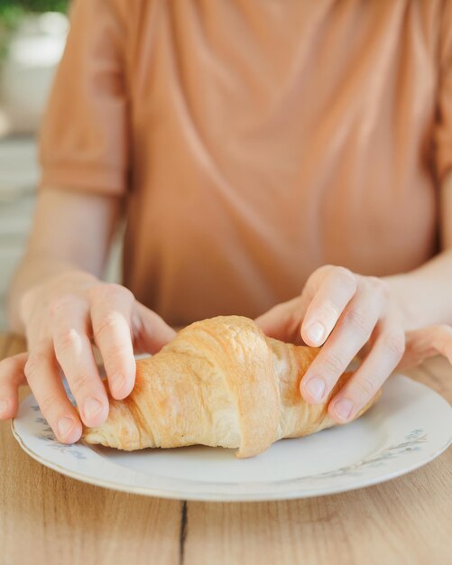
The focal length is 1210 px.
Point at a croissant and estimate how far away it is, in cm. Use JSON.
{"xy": [217, 392], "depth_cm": 64.1}
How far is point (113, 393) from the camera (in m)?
0.63
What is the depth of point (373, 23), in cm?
93.3
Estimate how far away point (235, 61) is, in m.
0.94
